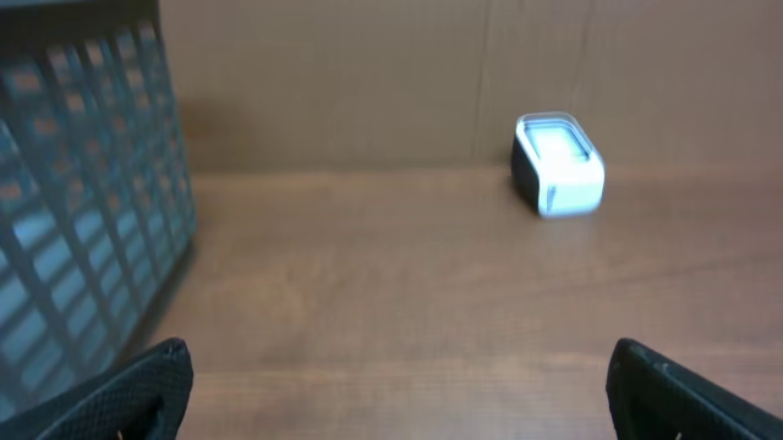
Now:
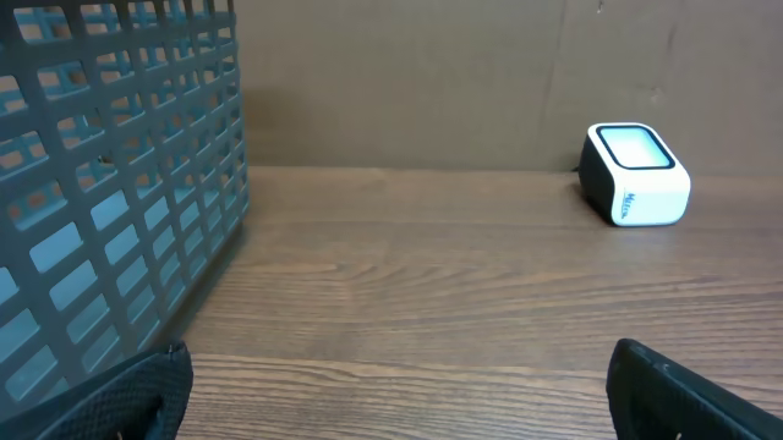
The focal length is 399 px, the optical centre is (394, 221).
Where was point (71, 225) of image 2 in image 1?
[15, 279]
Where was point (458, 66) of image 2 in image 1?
[394, 71]
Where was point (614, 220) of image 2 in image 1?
[541, 213]
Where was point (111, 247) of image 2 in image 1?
[58, 293]
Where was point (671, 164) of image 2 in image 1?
[587, 157]
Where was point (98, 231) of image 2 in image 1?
[43, 281]
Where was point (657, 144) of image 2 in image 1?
[575, 138]
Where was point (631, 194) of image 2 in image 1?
[554, 188]
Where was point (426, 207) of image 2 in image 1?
[371, 209]
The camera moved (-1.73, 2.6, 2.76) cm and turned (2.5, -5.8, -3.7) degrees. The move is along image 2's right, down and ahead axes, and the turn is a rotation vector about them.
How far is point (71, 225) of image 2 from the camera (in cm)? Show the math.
In image 1: (15, 279)
Lens distortion: small
Corrected for the turn = (15, 279) rotated by (-2.5, 5.8, 3.7) degrees = (80, 270)
Disparity in y = 270 - 225 = 45 px
Pixels from centre = 270 - 221 = 49 px
Depth = (focal length · move down - pixels from centre · move ahead) / disparity = (399 · 2.6 - 49 · 2.76) / 45 = (1037.4 - 135.24) / 45 = 902.16 / 45 = 20.0 cm
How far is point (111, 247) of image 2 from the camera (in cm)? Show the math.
In image 1: (58, 293)
Lens distortion: small
Corrected for the turn = (58, 293) rotated by (-2.5, 5.8, 3.7) degrees = (116, 286)
Disparity in y = 286 - 247 = 39 px
Pixels from centre = 286 - 221 = 65 px
Depth = (focal length · move down - pixels from centre · move ahead) / disparity = (399 · 2.6 - 65 · 2.76) / 39 = (1037.4 - 179.4) / 39 = 858 / 39 = 22.0 cm
